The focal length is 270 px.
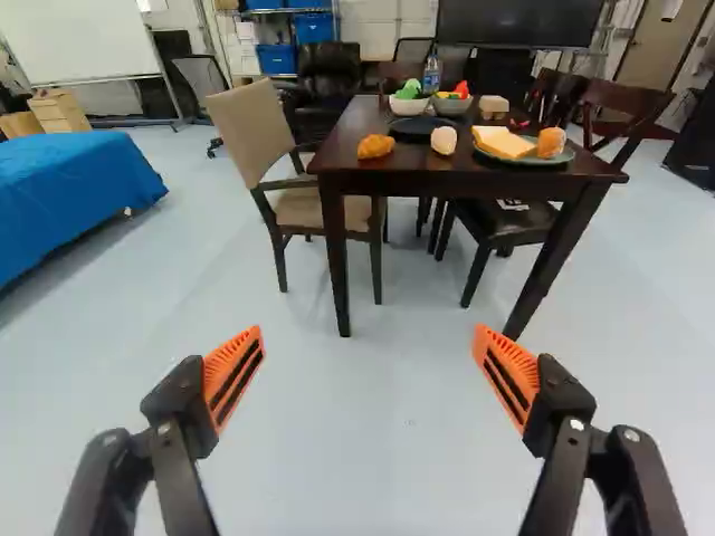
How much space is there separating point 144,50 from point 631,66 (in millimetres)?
6769

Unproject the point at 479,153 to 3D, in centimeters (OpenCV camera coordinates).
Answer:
(31.3, -35.2, 74.4)

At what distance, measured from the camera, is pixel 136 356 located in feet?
3.60

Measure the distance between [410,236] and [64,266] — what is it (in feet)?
6.85

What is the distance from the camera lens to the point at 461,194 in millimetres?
691

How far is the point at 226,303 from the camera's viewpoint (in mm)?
1302

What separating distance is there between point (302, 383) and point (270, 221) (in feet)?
2.06

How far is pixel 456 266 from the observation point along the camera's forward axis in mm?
1471

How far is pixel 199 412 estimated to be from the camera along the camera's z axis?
0.369 feet

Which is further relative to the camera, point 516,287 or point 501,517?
point 516,287

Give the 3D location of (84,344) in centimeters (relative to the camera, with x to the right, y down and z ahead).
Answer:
(-125.1, 29.0, 113.8)

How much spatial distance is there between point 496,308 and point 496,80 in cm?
339.9

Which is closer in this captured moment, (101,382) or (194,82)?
(101,382)

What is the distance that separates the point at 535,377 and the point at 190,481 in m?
0.15

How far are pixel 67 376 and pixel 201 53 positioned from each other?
4.51 m

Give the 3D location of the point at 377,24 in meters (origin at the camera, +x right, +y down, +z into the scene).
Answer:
(0.119, -3.410, 3.499)

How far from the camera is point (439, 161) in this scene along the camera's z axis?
0.70 m

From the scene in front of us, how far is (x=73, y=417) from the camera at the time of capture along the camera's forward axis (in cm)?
91.8

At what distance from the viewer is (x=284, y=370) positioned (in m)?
1.04

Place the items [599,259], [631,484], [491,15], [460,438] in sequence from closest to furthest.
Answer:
[631,484]
[460,438]
[599,259]
[491,15]

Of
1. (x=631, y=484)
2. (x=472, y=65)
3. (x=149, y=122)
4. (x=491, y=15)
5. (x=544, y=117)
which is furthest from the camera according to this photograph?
(x=149, y=122)

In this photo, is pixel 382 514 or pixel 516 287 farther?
pixel 516 287

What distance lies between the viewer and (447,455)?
828 mm
